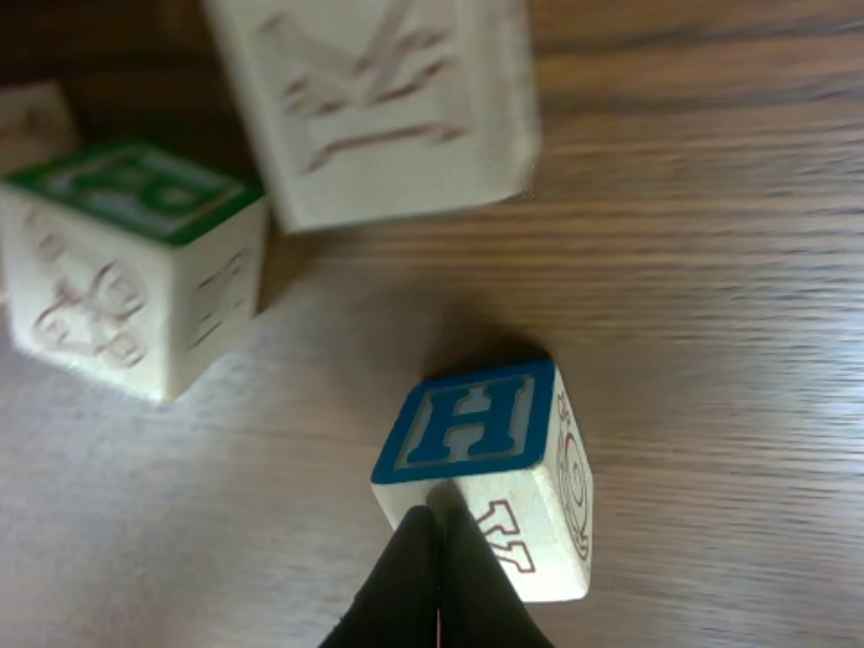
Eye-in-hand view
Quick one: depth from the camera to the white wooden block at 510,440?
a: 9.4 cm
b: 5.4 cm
a
